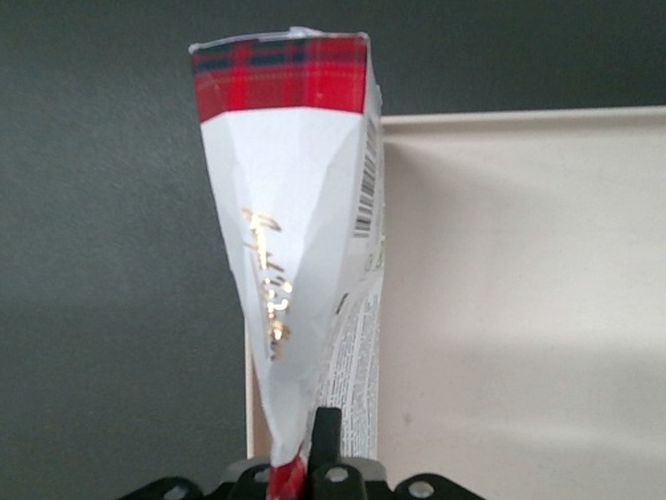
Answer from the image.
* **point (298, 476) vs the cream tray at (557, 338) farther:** The cream tray at (557, 338).
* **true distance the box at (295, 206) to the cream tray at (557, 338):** 6 in.
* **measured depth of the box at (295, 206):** 4 in.
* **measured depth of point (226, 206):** 4 in.
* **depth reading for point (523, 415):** 8 in.
